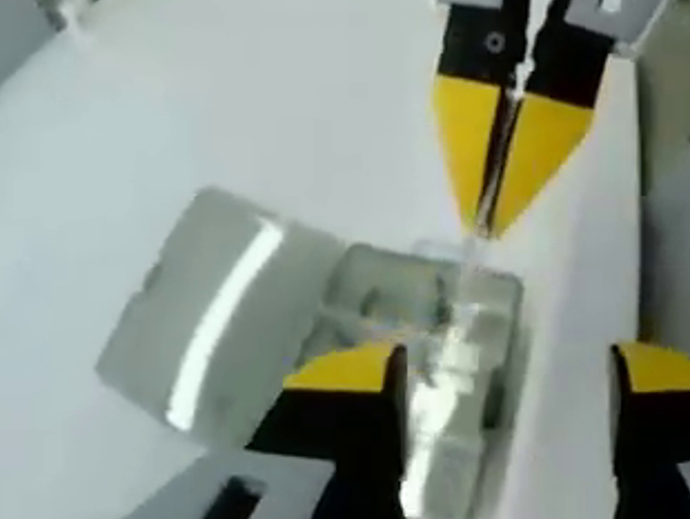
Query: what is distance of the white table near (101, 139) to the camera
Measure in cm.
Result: 57 cm, roughly.
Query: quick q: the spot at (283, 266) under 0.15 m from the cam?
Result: Nope.
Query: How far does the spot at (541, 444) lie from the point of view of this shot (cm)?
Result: Estimated at 26 cm.
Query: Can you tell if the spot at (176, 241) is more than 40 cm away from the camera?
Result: Nope.
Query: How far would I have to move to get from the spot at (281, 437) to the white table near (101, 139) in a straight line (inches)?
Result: Estimated: 24 in.
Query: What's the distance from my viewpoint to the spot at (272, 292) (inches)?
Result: Roughly 12 in.
